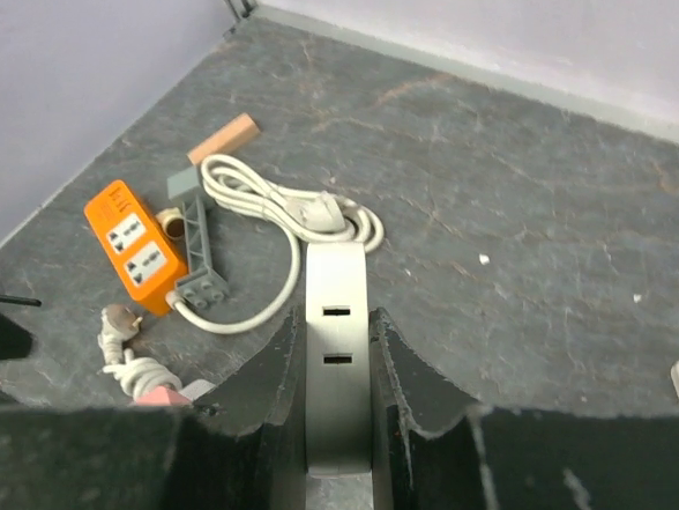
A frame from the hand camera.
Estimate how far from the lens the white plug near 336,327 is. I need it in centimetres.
around 13 cm

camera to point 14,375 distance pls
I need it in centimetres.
around 45 cm

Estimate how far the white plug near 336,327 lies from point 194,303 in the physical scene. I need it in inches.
around 12 in

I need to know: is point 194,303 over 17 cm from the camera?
yep

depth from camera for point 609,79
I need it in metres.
around 0.38 m

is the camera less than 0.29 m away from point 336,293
yep

